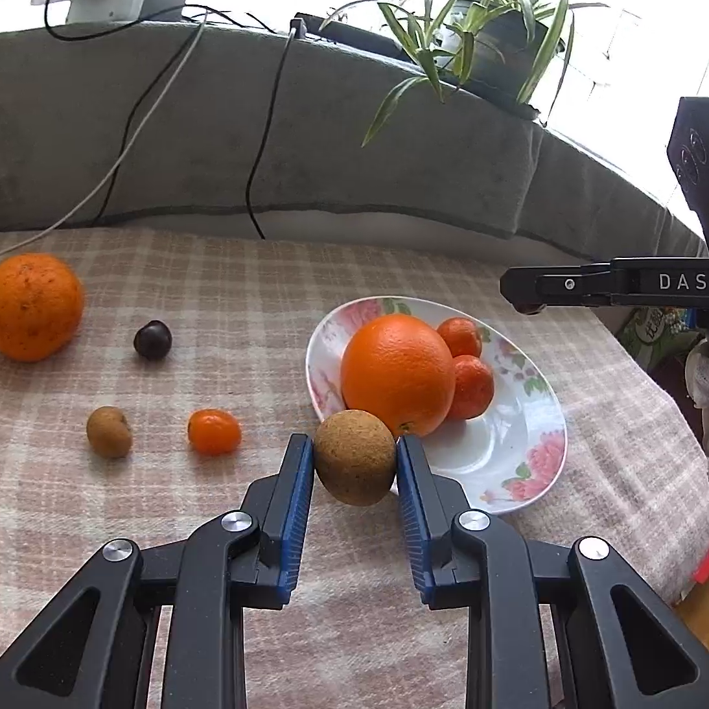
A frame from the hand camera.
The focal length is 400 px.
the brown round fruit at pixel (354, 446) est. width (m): 0.023
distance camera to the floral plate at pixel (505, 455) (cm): 23.5
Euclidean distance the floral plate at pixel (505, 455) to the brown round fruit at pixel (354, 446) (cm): 16.5
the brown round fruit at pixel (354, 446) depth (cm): 10.8
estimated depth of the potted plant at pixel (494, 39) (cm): 31.7
